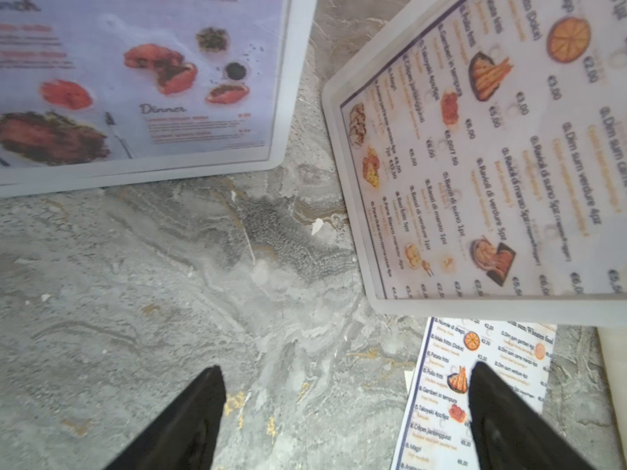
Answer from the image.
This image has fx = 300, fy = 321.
Query: Is the DIM SUM INN menu at pixel (562, 150) closest to the right or left edge of the photo?
Result: right
Query: Should someone who says the DIM SUM INN menu at pixel (562, 150) appears right of the gripper in the wrist camera view be corrected?
Result: no
